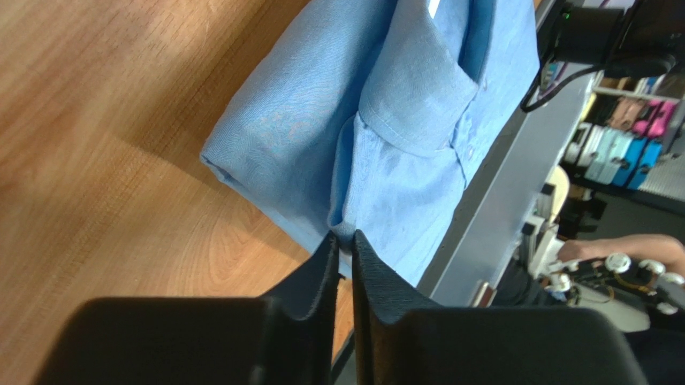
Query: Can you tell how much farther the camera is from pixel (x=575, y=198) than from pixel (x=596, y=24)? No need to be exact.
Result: 352 centimeters
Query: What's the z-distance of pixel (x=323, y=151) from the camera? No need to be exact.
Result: 15 centimeters
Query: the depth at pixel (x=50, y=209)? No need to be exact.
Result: 11 centimeters
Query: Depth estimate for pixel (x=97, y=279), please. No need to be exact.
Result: 12 centimeters
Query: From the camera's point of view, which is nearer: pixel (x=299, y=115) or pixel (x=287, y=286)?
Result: pixel (x=287, y=286)
